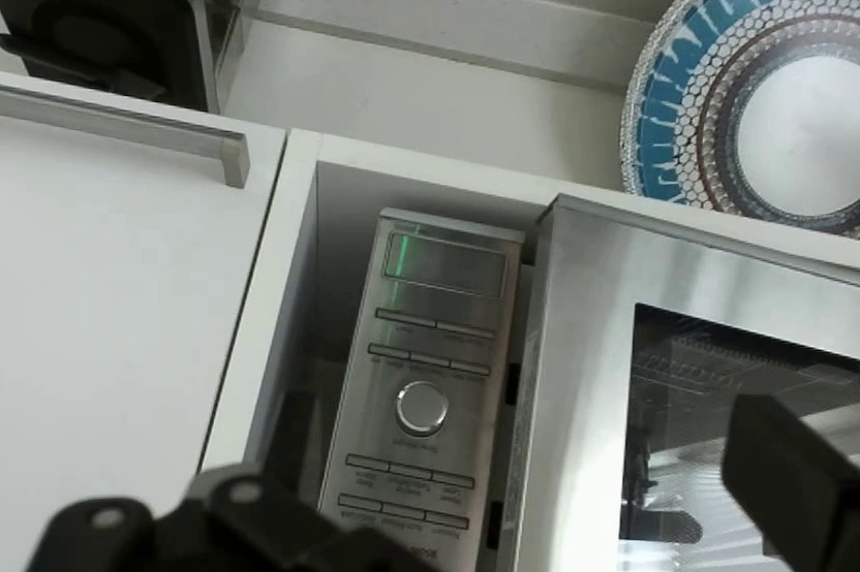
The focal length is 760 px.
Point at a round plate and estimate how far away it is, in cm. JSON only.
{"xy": [823, 131], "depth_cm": 77.3}
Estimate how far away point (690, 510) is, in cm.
38.7
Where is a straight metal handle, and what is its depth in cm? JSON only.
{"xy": [89, 127], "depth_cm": 39.9}
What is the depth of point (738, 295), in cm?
39.5
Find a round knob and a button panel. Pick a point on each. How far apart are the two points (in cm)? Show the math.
Round knob: pixel (421, 409), depth: about 39.4 cm
Button panel: pixel (425, 307), depth: about 41.7 cm
Gap in the image plane: about 5.4 cm
Depth gap = 41.7 - 39.4 = 2.3 cm
Distance = sqrt(gap in the image plane^2 + depth gap^2) = sqrt(5.4^2 + 2.3^2) = 5.9 cm
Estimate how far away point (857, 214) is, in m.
0.781
